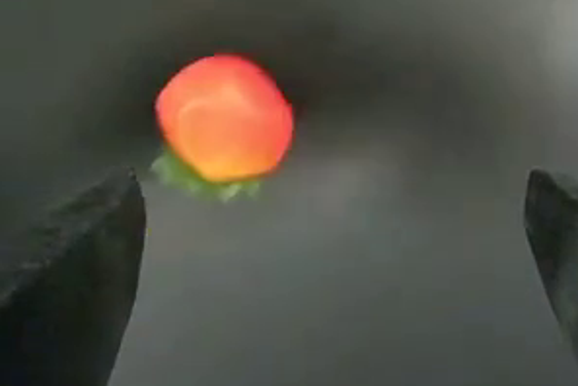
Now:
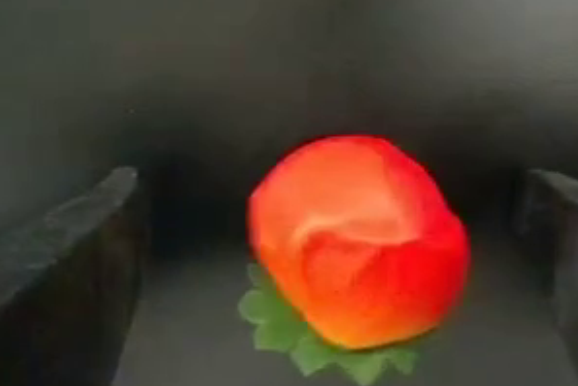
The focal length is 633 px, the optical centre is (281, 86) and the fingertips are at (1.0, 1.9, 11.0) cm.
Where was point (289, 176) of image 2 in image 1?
[179, 80]
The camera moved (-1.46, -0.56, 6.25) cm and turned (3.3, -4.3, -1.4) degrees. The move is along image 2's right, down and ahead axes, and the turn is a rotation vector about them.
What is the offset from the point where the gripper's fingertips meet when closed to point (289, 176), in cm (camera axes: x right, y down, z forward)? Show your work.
In image 1: (179, 80)
Lens distortion: small
With the camera's turn undone = (179, 80) rotated by (-3.3, 4.3, 1.4) degrees = (227, 114)
Parallax in x = 227 - 289 = -62 px
Pixels from centre = 227 - 281 = -54 px
Depth = (focal length * move right - pixels from centre * move ahead) / parallax = (633 * (-1.46) - (-54) * 6.25) / (-62) = (-924.18 - (-337.5)) / (-62) = -586.68 / (-62) = 9.5 cm
Right of the camera = (x - centre x) * depth / focal length = (289 - 281) * 9.5 / 633 = 0.1 cm
Down from the camera = (y - centre y) * depth / focal length = (176 - 86) * 9.5 / 633 = 1.4 cm
Offset = (right, down, depth) - fingertips = (0.1, 1.4, 9.5) - (1.0, 1.9, 11.0) = (-0.9, -0.5, -1.5) cm
Is that point where the fingertips would close? maybe
